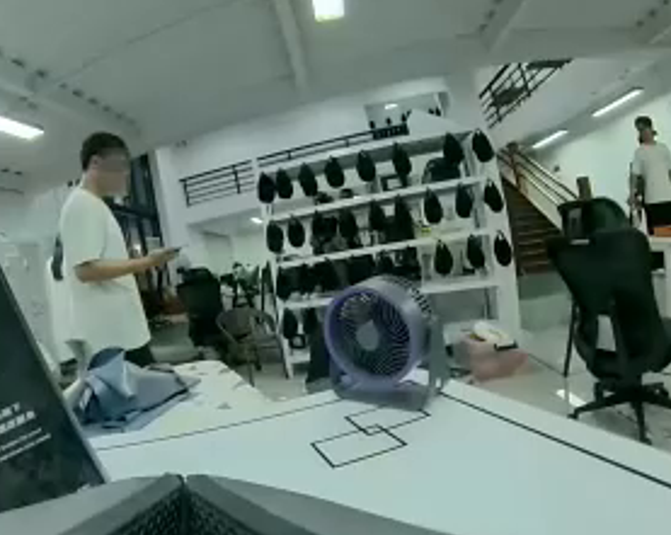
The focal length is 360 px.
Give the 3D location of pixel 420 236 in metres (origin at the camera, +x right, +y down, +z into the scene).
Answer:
(0.715, -0.263, 3.271)

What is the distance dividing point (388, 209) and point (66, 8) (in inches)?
112.48

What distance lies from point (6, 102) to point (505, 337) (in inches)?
171.88

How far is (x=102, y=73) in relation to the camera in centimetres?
251.4

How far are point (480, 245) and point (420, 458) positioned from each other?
10.162 ft

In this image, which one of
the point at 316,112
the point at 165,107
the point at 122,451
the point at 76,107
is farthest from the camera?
the point at 316,112

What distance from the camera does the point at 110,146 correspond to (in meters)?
1.42

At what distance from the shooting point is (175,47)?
2590mm

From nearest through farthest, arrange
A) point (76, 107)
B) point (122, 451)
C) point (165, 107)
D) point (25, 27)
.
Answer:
point (122, 451), point (25, 27), point (76, 107), point (165, 107)

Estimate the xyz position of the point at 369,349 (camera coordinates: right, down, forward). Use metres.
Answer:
(0.052, 0.119, 0.553)

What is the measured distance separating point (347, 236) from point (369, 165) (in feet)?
2.01

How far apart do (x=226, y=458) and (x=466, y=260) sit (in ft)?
10.38

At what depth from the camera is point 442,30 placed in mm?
3527

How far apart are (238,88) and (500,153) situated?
6.32 metres

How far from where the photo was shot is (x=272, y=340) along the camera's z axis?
3.51 metres

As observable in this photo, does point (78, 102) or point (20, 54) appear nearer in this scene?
point (20, 54)

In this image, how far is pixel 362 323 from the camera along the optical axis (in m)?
0.56

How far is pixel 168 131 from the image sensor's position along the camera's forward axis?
12.335ft

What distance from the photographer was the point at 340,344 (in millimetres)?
576

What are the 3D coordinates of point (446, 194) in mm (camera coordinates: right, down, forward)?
(955, -608, 3285)

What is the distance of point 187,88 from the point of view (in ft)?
10.83

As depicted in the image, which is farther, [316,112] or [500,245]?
[316,112]

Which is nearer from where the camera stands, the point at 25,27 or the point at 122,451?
the point at 122,451
